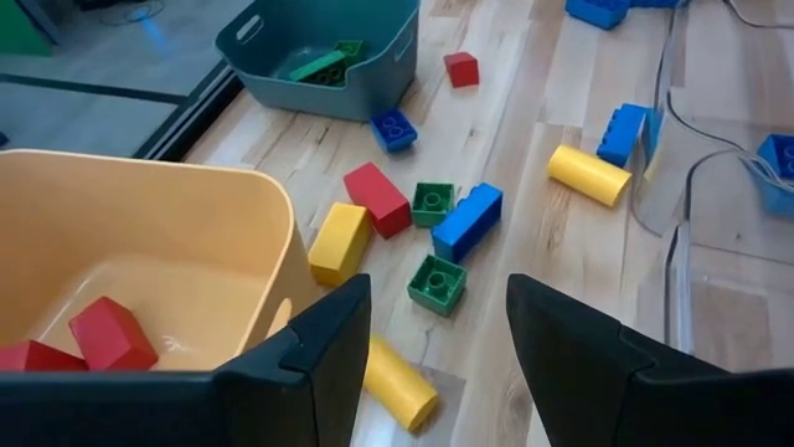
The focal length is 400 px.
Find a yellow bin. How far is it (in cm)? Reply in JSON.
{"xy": [169, 236], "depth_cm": 31.8}
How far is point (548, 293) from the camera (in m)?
0.09
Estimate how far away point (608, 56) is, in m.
0.45
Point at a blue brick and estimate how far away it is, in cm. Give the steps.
Pixel: (459, 234)
Endpoints: (436, 255), (500, 190)
Size in pixels = sqrt((500 - 436)**2 + (255 - 190)**2) = 91 px
Real size ~ 7.2 cm
Depth = focal length * real size / size in pixels = 400 * 7.2 / 91 = 31.6 cm
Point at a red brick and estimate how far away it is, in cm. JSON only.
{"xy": [108, 334], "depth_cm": 28.9}
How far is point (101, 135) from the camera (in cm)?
212.2
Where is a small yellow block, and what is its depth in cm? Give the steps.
Pixel: (340, 243)
Endpoints: (325, 283), (354, 205)
Size in pixels = sqrt((354 - 325)**2 + (283 - 205)**2) = 83 px
Real size ~ 6.7 cm
Depth = focal length * real size / size in pixels = 400 * 6.7 / 83 = 32.3 cm
